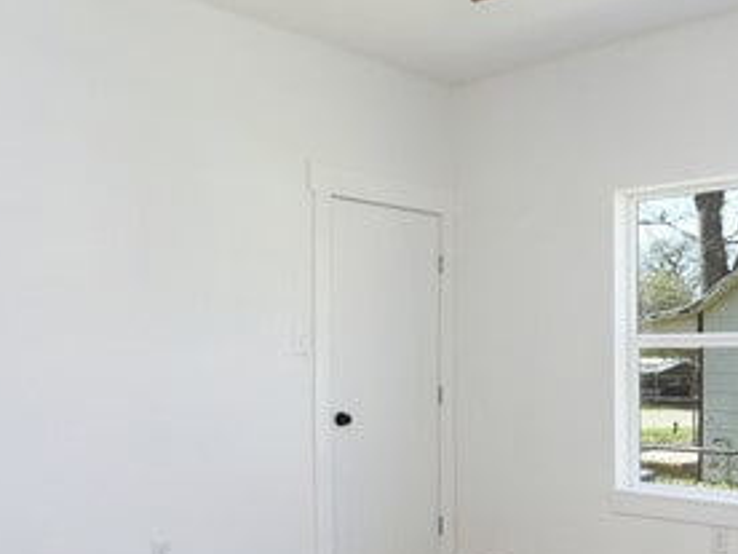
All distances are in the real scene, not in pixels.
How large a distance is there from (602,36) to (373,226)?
151 centimetres

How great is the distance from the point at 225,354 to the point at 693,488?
7.42 feet

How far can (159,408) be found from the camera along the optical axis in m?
3.99

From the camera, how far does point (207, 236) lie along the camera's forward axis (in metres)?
4.21

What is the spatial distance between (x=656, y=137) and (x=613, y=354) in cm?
106

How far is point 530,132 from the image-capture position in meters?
4.73

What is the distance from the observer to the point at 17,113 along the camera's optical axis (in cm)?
376

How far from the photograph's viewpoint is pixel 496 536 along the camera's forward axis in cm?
469

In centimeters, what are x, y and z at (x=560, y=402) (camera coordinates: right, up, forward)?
(98, -64, 443)

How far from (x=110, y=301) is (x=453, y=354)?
1900mm

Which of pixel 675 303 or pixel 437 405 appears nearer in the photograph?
pixel 675 303

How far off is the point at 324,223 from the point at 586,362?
1.48 m

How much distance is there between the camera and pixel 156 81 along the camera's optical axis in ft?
13.5

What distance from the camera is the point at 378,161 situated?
191 inches

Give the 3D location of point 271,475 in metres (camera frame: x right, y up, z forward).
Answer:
(-0.45, -0.95, 4.29)

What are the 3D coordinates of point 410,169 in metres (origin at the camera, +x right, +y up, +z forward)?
(0.25, 0.57, 4.97)

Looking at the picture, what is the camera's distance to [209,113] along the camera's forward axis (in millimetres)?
4257

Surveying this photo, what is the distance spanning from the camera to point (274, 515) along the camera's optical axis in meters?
4.27

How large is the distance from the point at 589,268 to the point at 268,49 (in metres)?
1.83

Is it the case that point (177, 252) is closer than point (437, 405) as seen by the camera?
Yes
